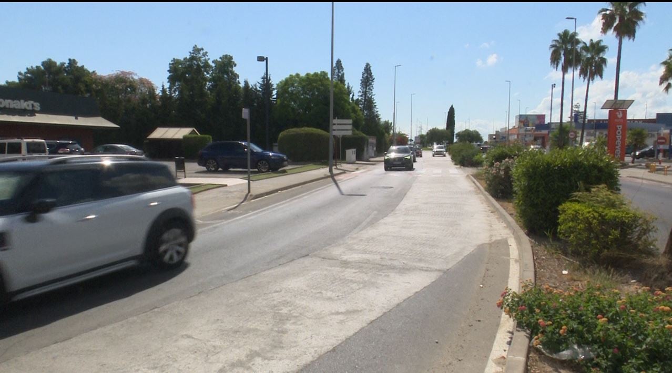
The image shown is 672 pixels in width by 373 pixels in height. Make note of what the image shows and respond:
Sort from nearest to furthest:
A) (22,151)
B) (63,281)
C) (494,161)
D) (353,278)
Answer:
(63,281) < (353,278) < (494,161) < (22,151)

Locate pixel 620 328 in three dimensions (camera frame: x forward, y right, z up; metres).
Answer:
(4.51, 2.27, -1.13)

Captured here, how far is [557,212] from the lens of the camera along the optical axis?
1053cm

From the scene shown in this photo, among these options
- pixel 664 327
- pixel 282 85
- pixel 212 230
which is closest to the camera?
pixel 664 327

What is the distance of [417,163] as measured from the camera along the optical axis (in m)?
46.8

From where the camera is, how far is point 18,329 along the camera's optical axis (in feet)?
19.0

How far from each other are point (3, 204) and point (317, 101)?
5300 cm

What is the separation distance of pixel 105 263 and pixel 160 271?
1.12m

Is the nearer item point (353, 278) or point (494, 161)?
point (353, 278)

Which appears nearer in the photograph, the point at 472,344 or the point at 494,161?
the point at 472,344

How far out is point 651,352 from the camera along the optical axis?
13.8 feet

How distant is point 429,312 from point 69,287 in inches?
182

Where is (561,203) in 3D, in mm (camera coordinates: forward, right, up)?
(10352, 4136, -304)

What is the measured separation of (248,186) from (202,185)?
117 inches

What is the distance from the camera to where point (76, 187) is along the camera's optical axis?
6.88m

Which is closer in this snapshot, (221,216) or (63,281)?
(63,281)

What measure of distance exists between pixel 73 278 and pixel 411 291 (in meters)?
4.12

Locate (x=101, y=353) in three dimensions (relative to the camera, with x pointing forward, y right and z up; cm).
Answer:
(512, -213, -152)

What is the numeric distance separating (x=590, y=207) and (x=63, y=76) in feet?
212

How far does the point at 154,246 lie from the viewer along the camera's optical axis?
782 cm

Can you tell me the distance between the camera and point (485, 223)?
1315cm

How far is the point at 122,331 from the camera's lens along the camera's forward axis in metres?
5.70

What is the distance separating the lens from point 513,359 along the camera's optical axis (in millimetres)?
4719
